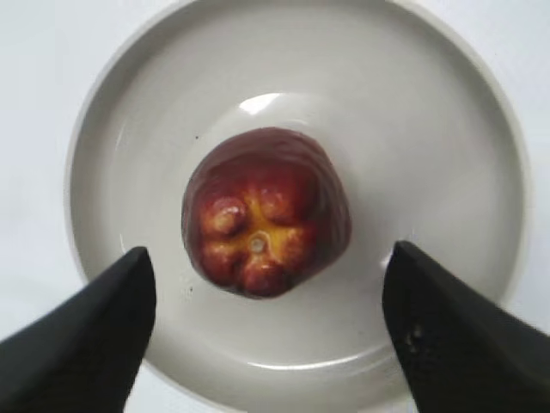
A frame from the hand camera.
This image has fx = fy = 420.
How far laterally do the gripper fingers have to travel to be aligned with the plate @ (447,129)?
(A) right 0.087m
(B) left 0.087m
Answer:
A
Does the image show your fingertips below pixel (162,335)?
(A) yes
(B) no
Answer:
B
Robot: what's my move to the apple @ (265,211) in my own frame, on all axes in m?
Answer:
Left 0.002m, up 0.006m and forward 0.032m
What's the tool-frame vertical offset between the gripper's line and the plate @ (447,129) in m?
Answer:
Up 0.015m
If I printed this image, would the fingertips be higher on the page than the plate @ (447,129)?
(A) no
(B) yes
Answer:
A
